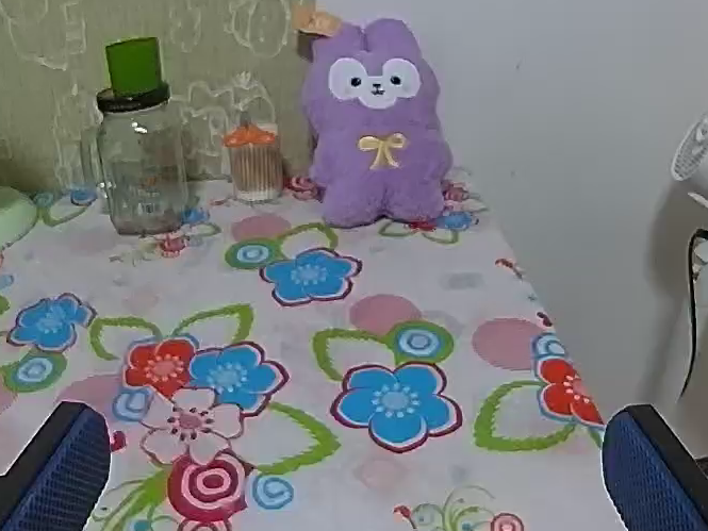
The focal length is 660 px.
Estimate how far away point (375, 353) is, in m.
0.451
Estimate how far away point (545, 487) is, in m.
0.332
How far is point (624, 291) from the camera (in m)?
0.877
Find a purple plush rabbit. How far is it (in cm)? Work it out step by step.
Position in the image: (376, 123)
Edges: (311, 132), (439, 116)
Size in the image = √((439 - 311)² + (132 - 116)²) = 129 px
True size ≈ 12.8 cm
Depth = focal length × true size / size in the image = 660 × 12.8 / 129 = 65.5 cm
